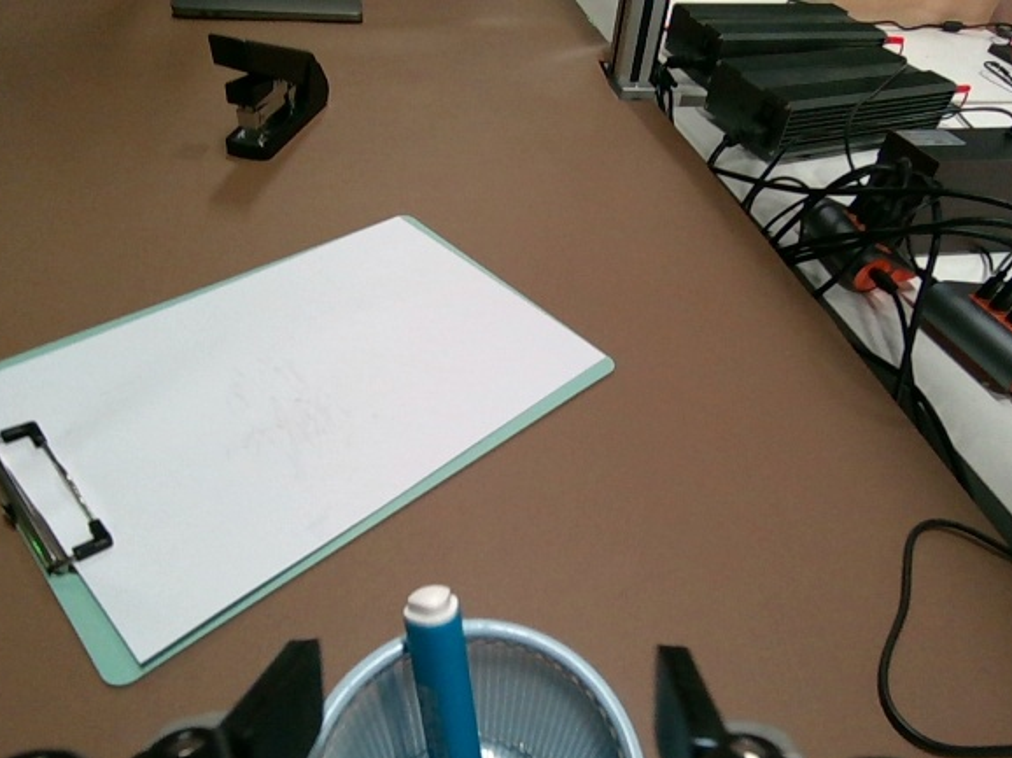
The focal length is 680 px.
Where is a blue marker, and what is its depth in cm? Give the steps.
Pixel: (435, 622)
Edges: (422, 718), (474, 710)
Apparent span = √((474 - 422)² + (718 - 710)²) = 53 px
Real span ≈ 1.4 cm
Depth = focal length × real span / apparent span = 680 × 1.4 / 53 = 18.0 cm
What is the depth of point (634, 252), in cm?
52.3
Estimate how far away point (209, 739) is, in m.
0.112
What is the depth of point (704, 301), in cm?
48.9
